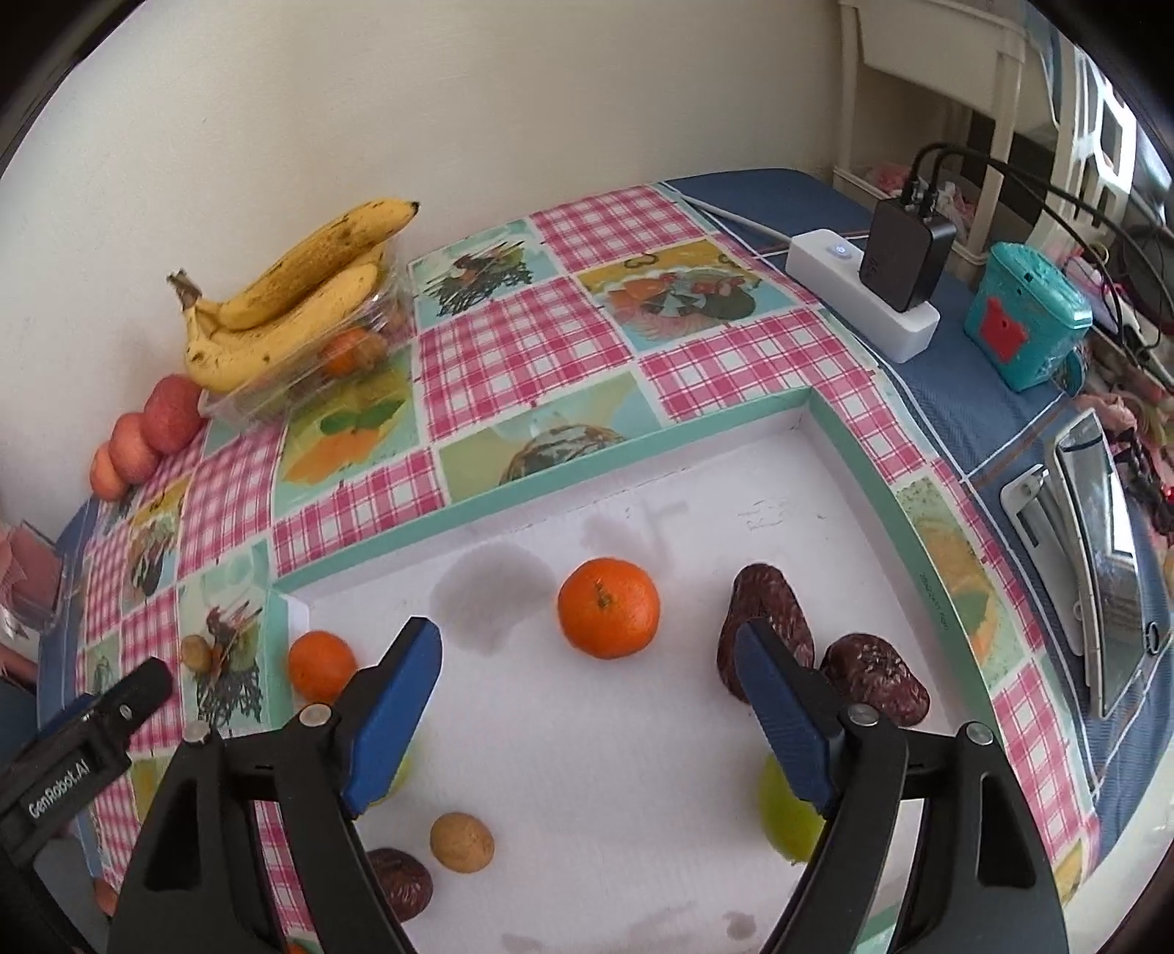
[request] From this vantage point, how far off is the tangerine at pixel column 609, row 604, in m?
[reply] 0.156 meters.
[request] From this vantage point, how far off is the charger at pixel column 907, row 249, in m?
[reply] 0.175 meters.
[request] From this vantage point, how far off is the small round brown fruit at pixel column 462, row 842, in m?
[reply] 0.129 meters.
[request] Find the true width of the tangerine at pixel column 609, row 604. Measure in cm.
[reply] 3.8 centimeters.
